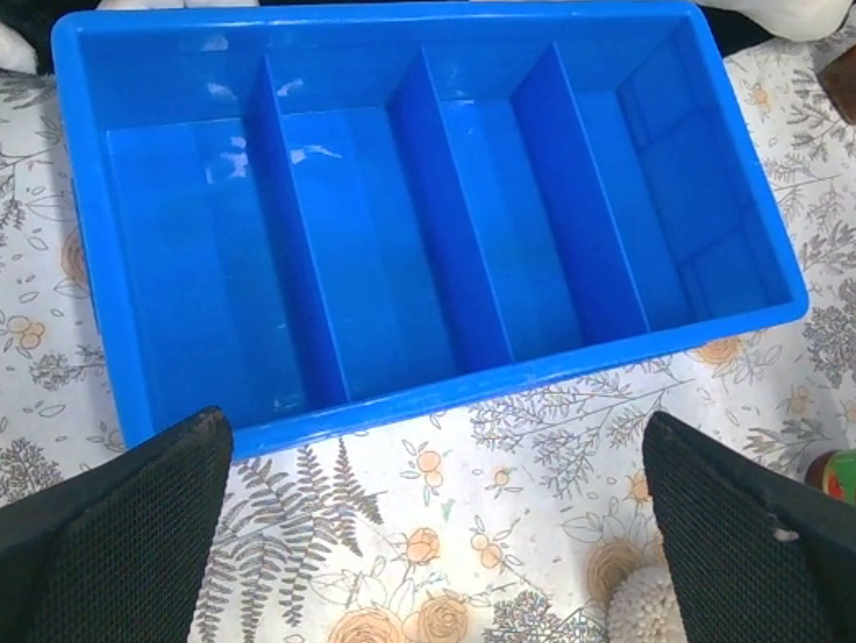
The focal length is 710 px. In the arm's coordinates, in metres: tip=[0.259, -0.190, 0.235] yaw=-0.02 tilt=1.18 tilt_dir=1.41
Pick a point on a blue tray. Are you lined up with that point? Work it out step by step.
Blue tray: pixel (428, 212)
Going straight down, the gripper lands at: (302, 492)
Offset right in the picture ≈ 0.060 m
Offset up in the picture ≈ 0.156 m
Picture right, in the arm's axes = (cos(yaw), sin(yaw)) = (cos(-0.02), sin(-0.02)) = (1.000, -0.020)
Picture up, in the arm's axes = (-sin(yaw), cos(yaw)) = (0.020, 1.000)
Move = offset right · picture right + offset up · picture up = 0.060 · (1.000, -0.020) + 0.156 · (0.020, 1.000) = (0.063, 0.155) m
Goal = tip + move = (0.259, -0.190) + (0.063, 0.155) = (0.322, -0.035) m
Length of the move = √(0.063² + 0.155²) = 0.167 m
Lined up (within 0.02 m)? 0.167 ≥ 0.02, so no
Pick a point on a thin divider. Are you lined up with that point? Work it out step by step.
Thin divider: pixel (545, 104)
Going straight down, the gripper lands at: (302, 492)
Offset right in the picture ≈ 0.124 m
Offset up in the picture ≈ 0.227 m
Picture right, in the arm's axes = (cos(yaw), sin(yaw)) = (cos(-0.02), sin(-0.02)) = (1.000, -0.020)
Picture up, in the arm's axes = (-sin(yaw), cos(yaw)) = (0.020, 1.000)
Move = offset right · picture right + offset up · picture up = 0.124 · (1.000, -0.020) + 0.227 · (0.020, 1.000) = (0.129, 0.225) m
Goal = tip + move = (0.259, -0.190) + (0.129, 0.225) = (0.388, 0.035) m
Length of the move = √(0.129² + 0.225²) = 0.259 m
Lined up (within 0.02 m)? 0.259 ≥ 0.02, so no
